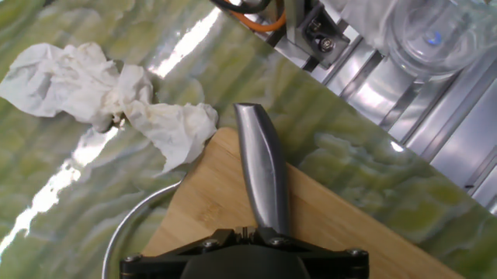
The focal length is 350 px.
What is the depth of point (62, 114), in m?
0.324
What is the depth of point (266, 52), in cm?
30.7
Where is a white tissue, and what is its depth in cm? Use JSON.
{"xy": [66, 80], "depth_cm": 31.1}
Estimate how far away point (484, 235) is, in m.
0.269
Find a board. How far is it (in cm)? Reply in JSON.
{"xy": [210, 208], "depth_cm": 28.0}
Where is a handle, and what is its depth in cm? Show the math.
Pixel: (262, 159)
Edge pixels: (243, 172), (285, 165)
Size in pixels = √((285 - 243)² + (172 - 165)²) = 43 px
Actual size ≈ 3.1 cm
Distance from the camera = focal length × actual size / size in pixels = 350 × 3.1 / 43 = 25.2 cm
